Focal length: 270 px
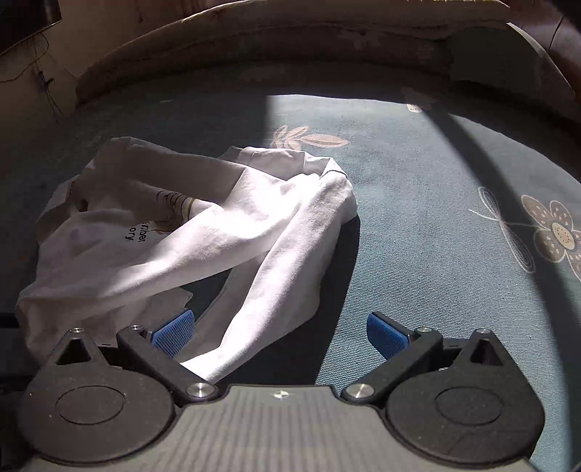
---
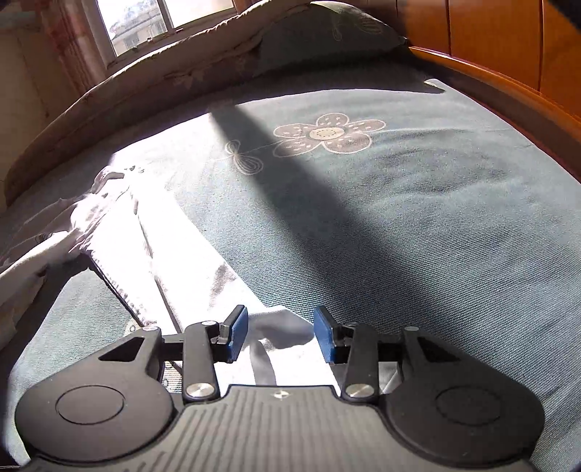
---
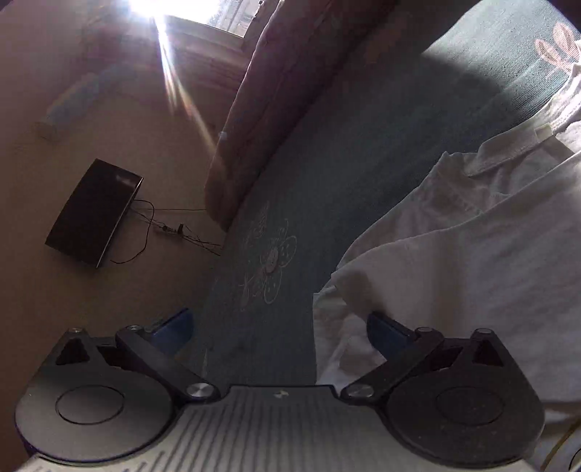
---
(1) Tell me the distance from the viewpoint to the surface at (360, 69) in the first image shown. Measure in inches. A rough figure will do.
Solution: ~22 in
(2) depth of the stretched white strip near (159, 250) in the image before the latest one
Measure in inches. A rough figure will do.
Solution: ~9 in
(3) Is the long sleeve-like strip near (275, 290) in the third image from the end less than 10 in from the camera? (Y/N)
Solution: Y
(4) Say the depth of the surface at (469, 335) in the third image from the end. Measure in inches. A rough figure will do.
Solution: ~7 in
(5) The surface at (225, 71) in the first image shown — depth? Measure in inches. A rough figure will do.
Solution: ~26 in
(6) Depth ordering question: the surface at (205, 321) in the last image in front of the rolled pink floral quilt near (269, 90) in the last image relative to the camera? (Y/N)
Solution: N
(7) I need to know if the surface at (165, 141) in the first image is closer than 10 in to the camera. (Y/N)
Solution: N
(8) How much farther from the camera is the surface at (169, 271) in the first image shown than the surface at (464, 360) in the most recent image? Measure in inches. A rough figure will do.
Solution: 5 in
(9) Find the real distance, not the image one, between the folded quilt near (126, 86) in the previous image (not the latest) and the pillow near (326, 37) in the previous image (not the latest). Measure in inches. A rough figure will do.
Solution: ~29 in
